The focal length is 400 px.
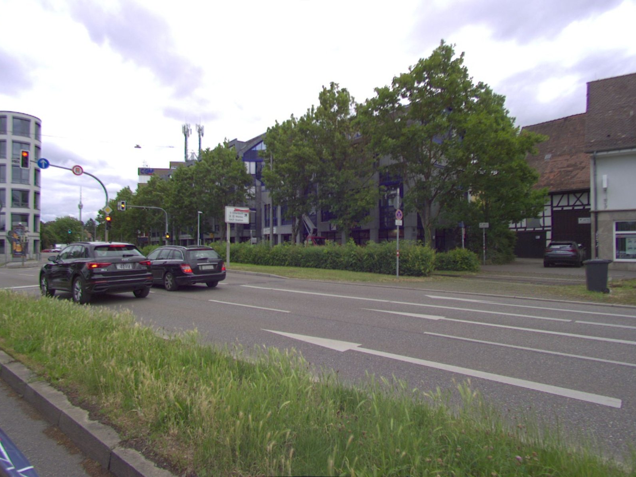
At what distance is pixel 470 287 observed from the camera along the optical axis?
14101 mm

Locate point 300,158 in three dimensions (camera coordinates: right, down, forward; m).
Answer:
(-1.37, -6.00, 30.50)

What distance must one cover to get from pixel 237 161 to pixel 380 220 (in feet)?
76.2

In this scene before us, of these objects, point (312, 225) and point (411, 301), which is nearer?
point (411, 301)

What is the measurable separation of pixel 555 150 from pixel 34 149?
6847 cm

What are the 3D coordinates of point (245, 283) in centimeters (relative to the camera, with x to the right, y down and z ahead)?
(-284, 171, 1535)

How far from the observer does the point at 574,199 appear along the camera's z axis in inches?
1406

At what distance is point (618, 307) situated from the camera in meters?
9.57

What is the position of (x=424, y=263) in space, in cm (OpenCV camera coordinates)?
(483, 109, 1821)

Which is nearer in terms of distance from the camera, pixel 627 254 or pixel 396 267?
pixel 396 267

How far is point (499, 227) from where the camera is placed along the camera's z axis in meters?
27.9

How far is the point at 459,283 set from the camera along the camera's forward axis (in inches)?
638

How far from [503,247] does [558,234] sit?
12.2m

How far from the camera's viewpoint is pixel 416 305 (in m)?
9.76

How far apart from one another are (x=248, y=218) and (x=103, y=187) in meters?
9.28

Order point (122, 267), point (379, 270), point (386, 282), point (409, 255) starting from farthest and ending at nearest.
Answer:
point (379, 270), point (409, 255), point (386, 282), point (122, 267)

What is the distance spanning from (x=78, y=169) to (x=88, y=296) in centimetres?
1629

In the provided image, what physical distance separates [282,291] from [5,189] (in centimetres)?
6189

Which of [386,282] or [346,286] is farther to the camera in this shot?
[386,282]

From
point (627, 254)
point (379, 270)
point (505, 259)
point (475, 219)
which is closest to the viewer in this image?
point (379, 270)

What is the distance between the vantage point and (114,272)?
10.0 meters

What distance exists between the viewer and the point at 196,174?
5647 centimetres

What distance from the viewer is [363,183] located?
3042 cm
